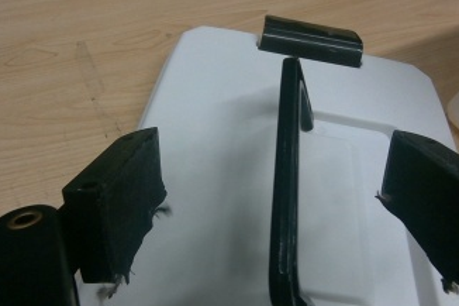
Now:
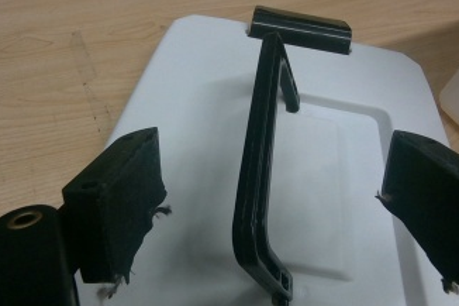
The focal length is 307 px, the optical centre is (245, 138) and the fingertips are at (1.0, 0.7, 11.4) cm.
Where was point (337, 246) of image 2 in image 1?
[355, 270]
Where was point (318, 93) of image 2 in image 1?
[332, 110]
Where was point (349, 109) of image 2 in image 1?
[362, 126]
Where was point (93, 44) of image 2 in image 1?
[99, 55]
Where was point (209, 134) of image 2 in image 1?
[227, 156]
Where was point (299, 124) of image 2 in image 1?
[313, 143]
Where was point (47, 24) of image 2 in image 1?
[50, 34]
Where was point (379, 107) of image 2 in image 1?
[390, 124]
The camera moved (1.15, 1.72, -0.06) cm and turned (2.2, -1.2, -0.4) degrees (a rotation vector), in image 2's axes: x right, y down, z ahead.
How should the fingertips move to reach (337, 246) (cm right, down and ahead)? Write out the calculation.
Same point in image 1: (355, 270)
Lens distortion: small
Without the rotation = (355, 270) rotated by (-2.2, 1.2, 0.4) degrees = (363, 286)
Disparity in y = 286 − 246 = 40 px
Pixels from centre = 286 − 138 = 148 px
Depth = (focal length × move down − pixels from centre × move ahead) / disparity = (307 × 1.72 − 148 × (-0.06)) / 40 = (528.04 − (-8.88)) / 40 = 536.92 / 40 = 13.4 cm
Right of the camera = (x − centre x) × depth / focal length = (337 − 245) × 13.4 / 307 = 4.0 cm
Down from the camera = (y − centre y) × depth / focal length = (246 − 138) × 13.4 / 307 = 4.7 cm
From the fingertips = (right, down, depth) − fingertips = (4.0, 4.7, 13.4) − (1.0, 0.7, 11.4) = (3.0, 4.0, 2.0) cm
Would closing now pinch that exact spot? no
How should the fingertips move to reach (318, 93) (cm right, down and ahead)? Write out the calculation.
Same point in image 1: (332, 110)
Lens distortion: small
Without the rotation = (332, 110) rotated by (-2.2, 1.2, 0.4) degrees = (339, 122)
Disparity in y = 122 − 93 = 29 px
Pixels from centre = 122 − 138 = -16 px
Depth = (focal length × move down − pixels from centre × move ahead) / disparity = (307 × 1.72 − (-16) × (-0.06)) / 29 = (528.04 − 0.96) / 29 = 527.08 / 29 = 18.2 cm
Right of the camera = (x − centre x) × depth / focal length = (318 − 245) × 18.2 / 307 = 4.3 cm
Down from the camera = (y − centre y) × depth / focal length = (93 − 138) × 18.2 / 307 = -2.7 cm
From the fingertips = (right, down, depth) − fingertips = (4.3, -2.7, 18.2) − (1.0, 0.7, 11.4) = (3.3, -3.4, 6.8) cm
Would closing now pinch that exact spot? no
